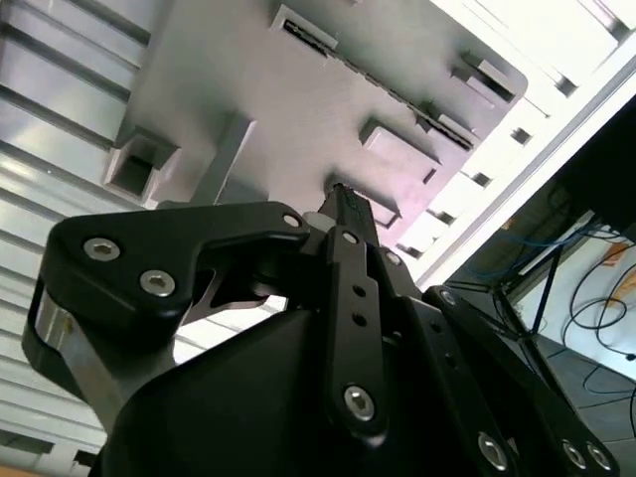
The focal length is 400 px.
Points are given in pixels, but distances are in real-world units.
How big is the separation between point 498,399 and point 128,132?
10.36 inches

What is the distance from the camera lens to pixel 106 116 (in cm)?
26.3

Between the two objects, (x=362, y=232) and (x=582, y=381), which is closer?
(x=362, y=232)

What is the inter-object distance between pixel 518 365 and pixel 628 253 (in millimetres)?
1455

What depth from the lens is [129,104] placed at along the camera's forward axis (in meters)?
0.254

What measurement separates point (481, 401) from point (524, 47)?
243 mm

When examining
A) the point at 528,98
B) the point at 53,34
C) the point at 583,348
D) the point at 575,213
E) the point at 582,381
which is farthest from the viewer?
the point at 582,381

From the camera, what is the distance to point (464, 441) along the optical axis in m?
0.066

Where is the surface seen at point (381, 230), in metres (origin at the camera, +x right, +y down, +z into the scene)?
(0.050, -0.004, 0.308)

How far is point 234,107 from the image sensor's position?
10.05 inches

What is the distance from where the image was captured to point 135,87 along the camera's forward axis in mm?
248

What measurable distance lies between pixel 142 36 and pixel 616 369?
1966 mm

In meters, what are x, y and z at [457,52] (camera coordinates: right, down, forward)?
(0.086, -0.112, 0.239)

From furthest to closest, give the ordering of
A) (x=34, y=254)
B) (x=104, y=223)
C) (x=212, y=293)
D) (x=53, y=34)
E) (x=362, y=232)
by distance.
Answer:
1. (x=34, y=254)
2. (x=53, y=34)
3. (x=362, y=232)
4. (x=212, y=293)
5. (x=104, y=223)

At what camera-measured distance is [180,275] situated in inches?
3.12

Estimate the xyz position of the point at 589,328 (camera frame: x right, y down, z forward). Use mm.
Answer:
(992, 339, 1414)

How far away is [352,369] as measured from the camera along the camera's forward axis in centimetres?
7.2

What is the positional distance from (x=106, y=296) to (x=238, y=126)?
0.202 m

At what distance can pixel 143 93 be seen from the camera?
250 millimetres

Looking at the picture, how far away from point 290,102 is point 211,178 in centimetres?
9.7

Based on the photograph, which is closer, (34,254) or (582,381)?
(34,254)

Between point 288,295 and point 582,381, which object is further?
point 582,381

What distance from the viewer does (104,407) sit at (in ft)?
0.226
